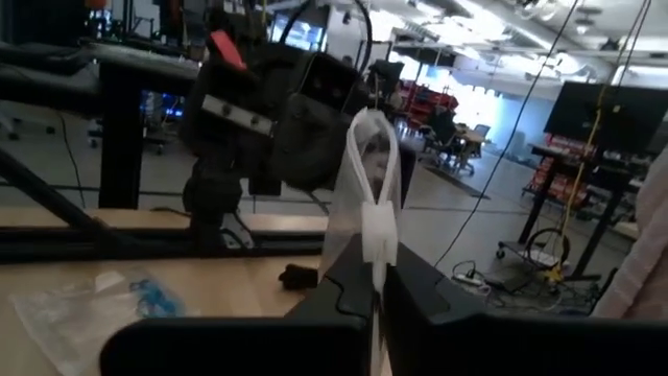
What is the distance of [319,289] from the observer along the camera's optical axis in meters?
0.068

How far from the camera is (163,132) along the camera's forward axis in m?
3.694

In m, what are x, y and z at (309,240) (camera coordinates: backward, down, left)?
(-0.721, 0.109, 0.058)

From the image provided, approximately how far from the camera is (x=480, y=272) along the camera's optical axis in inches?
98.50

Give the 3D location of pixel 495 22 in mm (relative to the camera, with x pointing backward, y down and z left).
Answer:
(-5046, -2504, -2377)

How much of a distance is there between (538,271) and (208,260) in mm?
2570

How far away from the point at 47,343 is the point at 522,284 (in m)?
2.664

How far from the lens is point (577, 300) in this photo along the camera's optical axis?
7.476 feet

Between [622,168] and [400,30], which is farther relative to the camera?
[400,30]

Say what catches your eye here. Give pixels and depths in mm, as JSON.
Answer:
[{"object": "bag", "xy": [373, 226], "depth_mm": 98}]

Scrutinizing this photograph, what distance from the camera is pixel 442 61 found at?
5.264m

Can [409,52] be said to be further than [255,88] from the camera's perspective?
Yes

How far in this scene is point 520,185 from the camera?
4950 mm

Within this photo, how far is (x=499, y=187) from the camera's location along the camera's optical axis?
491.2 centimetres

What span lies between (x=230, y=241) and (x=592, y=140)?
2516 mm

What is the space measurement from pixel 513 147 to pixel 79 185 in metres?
5.220

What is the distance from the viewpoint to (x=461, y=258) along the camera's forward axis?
2.663 metres

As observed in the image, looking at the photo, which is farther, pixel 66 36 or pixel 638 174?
pixel 66 36
